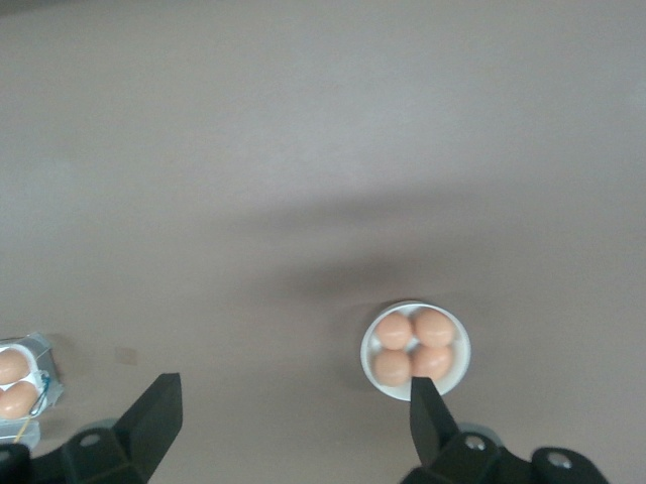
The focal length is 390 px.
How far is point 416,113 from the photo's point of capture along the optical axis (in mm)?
434

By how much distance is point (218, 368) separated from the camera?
504 mm

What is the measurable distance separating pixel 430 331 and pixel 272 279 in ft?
0.638

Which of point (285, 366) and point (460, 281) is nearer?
point (460, 281)

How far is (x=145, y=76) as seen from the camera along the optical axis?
17.41 inches

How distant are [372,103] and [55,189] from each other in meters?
0.395

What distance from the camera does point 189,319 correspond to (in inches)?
19.44

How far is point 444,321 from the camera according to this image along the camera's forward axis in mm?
427

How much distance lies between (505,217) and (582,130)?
0.124 m

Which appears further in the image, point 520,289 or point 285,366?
point 285,366

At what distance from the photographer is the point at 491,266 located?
46.1 cm

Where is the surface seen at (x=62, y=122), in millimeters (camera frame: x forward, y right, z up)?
(457, -312, 143)

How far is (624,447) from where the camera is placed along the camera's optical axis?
494mm

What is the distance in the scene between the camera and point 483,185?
1.457ft

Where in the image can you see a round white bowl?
(459, 372)

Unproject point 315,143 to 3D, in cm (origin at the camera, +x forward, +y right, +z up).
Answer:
(44.6, -1.2, 11.4)

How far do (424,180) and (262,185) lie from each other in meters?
0.187
